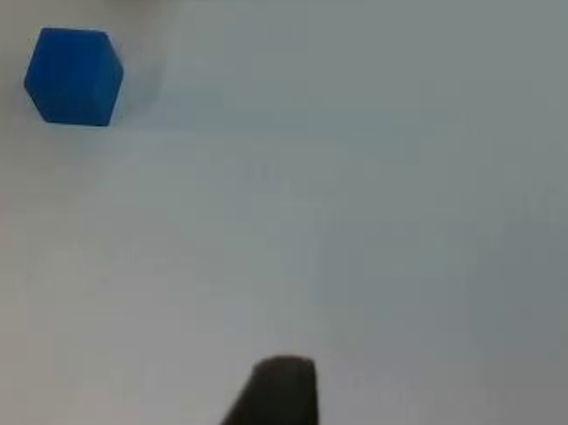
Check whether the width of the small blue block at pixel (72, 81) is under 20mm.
No
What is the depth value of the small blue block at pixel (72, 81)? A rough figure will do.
The small blue block at pixel (72, 81) sits about 0.44m away.
